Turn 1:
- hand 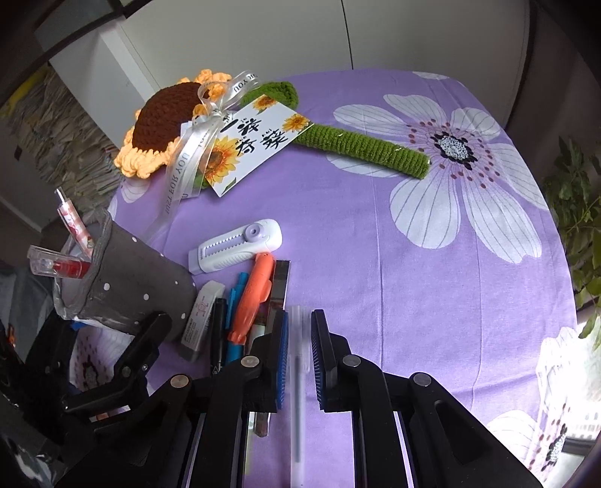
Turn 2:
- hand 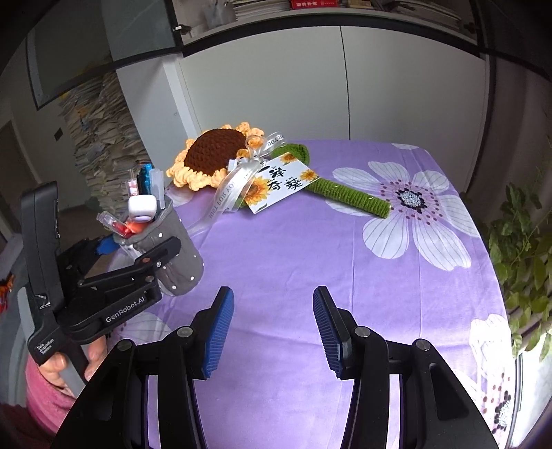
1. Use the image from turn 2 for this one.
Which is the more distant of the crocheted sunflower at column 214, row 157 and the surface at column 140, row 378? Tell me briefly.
The crocheted sunflower at column 214, row 157 is further.
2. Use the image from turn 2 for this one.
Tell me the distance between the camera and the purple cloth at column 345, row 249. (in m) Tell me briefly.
The depth is 0.24 metres.
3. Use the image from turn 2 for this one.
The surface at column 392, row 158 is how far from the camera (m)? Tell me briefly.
I'd estimate 0.36 metres.
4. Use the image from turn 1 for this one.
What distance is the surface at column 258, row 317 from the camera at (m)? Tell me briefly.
0.15 metres or so.
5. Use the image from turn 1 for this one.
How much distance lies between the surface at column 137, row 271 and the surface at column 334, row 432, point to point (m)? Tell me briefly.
Estimated: 0.15 metres.
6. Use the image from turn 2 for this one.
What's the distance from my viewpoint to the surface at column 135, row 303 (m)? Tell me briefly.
0.12 metres from the camera.
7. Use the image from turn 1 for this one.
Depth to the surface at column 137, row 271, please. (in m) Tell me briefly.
0.11 metres or so.
